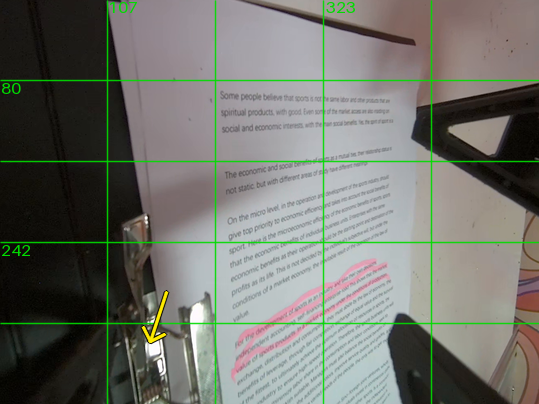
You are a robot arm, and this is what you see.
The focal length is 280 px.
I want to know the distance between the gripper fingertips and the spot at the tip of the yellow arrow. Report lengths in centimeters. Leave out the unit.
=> 4.1
